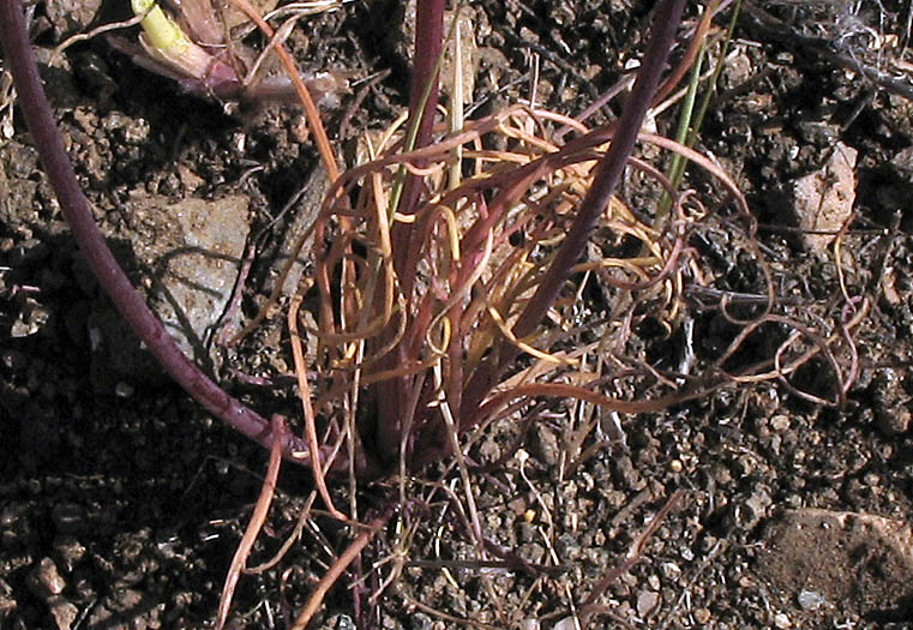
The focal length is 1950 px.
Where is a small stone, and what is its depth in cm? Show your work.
Position in the image: (827, 197)
Opposite edges: (810, 247), (845, 144)
Size in the image = sqrt((845 - 810)**2 + (247 - 144)**2) = 109 px
True size ~ 2.3 cm
Depth = focal length * true size / size in the image = 1950 * 2.3 / 109 = 41.1 cm
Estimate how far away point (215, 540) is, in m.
0.377
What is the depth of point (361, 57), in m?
0.420
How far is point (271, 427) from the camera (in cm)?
35.2
